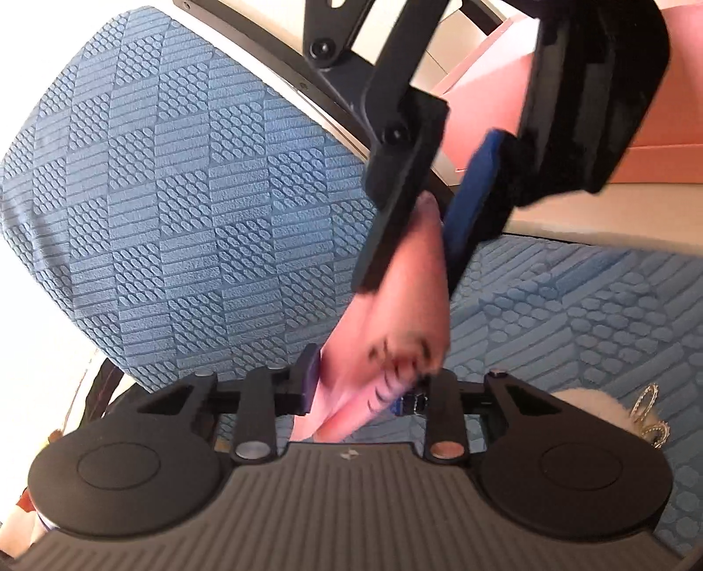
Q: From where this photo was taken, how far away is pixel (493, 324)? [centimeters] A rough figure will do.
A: 22 cm
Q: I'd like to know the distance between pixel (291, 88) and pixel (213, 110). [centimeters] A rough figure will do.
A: 9 cm
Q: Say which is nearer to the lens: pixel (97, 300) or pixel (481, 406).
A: Pixel (481, 406)
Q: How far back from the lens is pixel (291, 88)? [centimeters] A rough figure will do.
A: 31 cm
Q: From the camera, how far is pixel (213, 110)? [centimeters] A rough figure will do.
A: 30 cm
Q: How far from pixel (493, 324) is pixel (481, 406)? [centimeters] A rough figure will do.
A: 15 cm
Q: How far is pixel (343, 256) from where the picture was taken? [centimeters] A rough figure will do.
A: 36 cm
